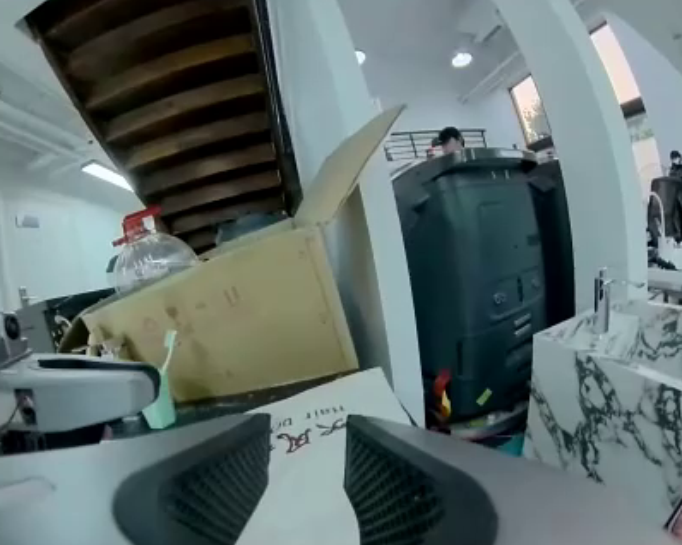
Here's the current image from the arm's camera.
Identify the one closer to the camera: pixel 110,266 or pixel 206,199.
Pixel 110,266 sits closer.

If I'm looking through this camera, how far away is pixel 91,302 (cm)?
64.9 centimeters or so.

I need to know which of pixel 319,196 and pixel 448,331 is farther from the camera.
I think pixel 448,331.

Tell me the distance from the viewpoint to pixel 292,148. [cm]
That's 221.8 centimeters.

